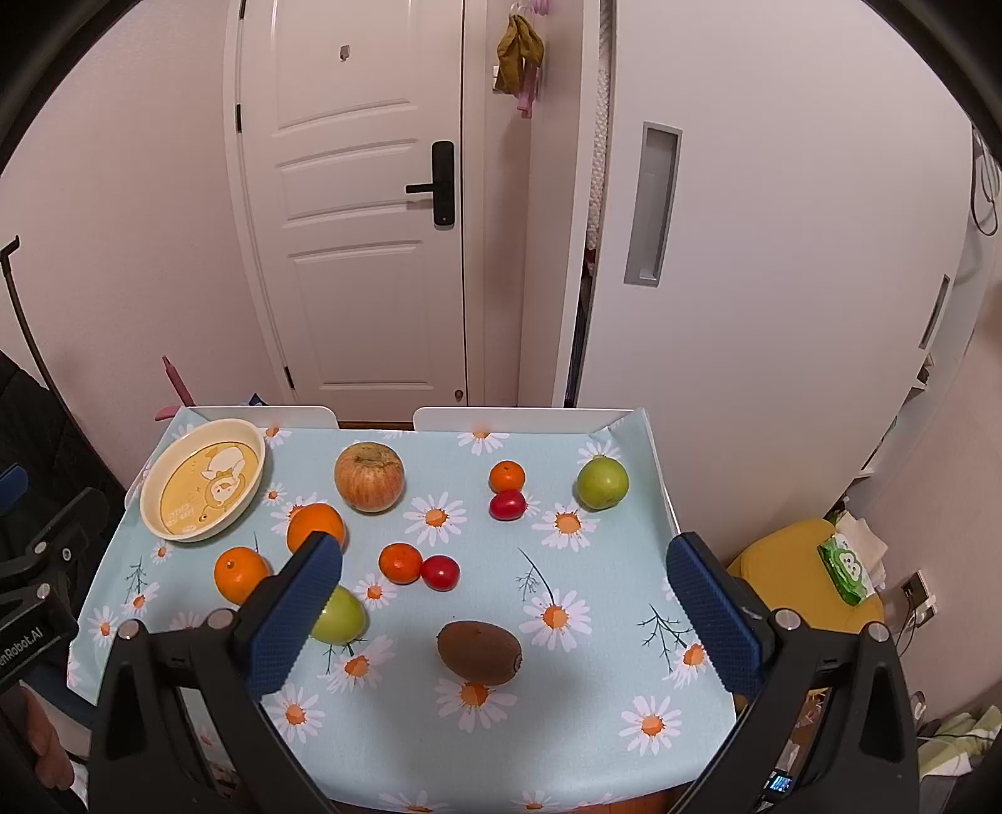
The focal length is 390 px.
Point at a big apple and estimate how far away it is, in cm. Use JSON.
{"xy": [368, 476], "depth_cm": 34.0}
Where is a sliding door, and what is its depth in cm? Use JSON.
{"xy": [752, 282], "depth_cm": 40.6}
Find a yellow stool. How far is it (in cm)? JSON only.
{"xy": [808, 577], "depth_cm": 61.2}
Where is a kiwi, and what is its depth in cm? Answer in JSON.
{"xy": [480, 652], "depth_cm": 24.4}
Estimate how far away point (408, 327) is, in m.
1.304
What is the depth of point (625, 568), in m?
0.335
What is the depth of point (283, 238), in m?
1.046
